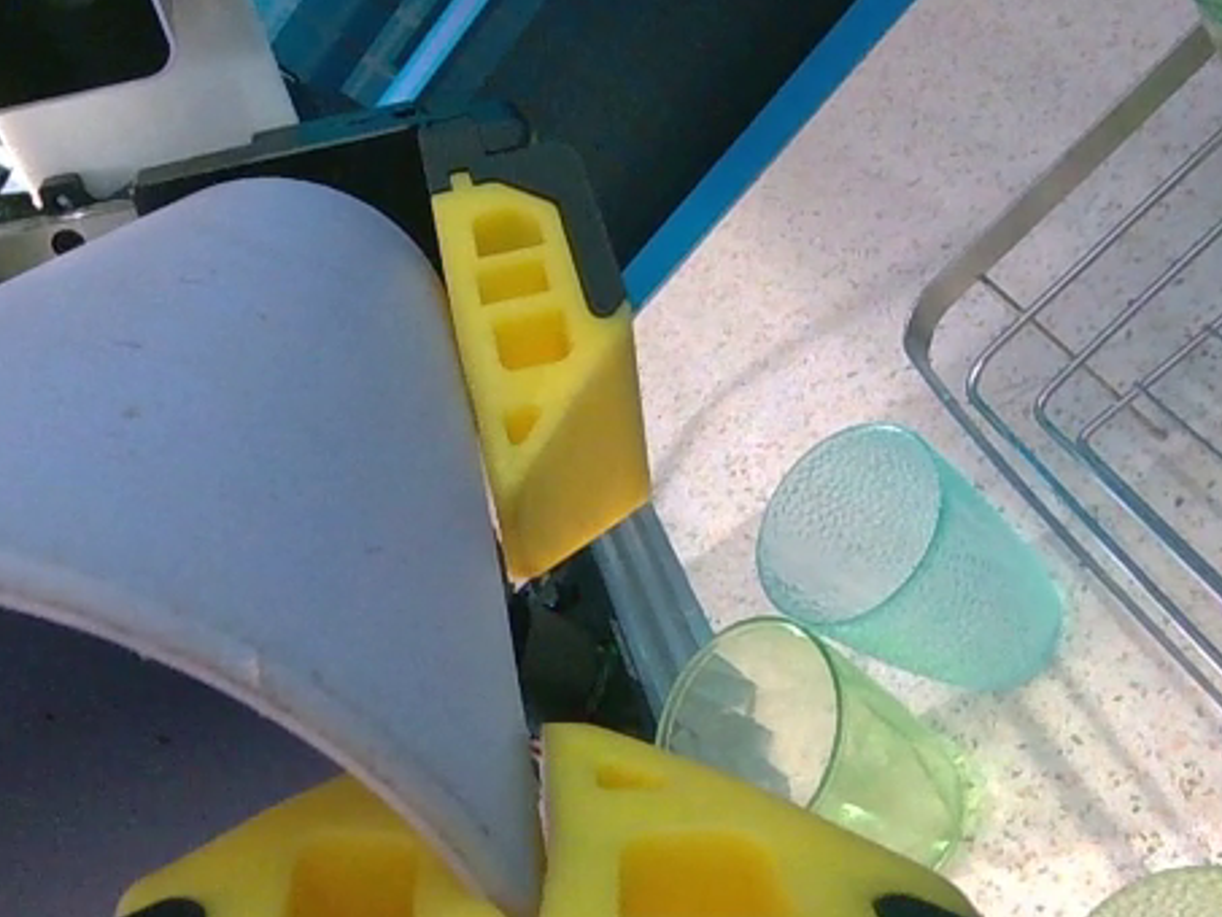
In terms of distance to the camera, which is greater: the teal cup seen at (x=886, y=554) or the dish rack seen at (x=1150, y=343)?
dish rack
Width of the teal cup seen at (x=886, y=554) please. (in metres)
0.066
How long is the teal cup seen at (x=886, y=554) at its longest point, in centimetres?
11.2
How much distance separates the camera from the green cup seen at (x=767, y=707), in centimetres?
36.6
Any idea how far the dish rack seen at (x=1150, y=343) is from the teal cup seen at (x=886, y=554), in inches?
6.5
